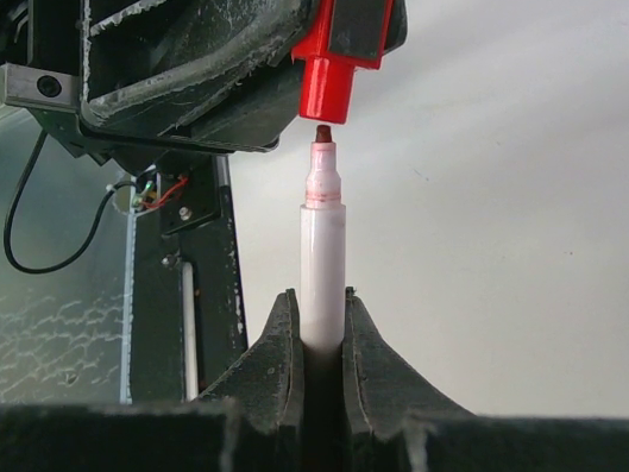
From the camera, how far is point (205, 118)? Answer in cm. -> About 13.8cm from the camera.
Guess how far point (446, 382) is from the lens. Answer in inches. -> Roughly 14.7in.
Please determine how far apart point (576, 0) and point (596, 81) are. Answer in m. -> About 0.120m apart.
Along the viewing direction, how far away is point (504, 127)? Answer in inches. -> 18.6in from the camera.
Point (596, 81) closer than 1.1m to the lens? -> yes
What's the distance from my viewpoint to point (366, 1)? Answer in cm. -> Roughly 8.5cm.
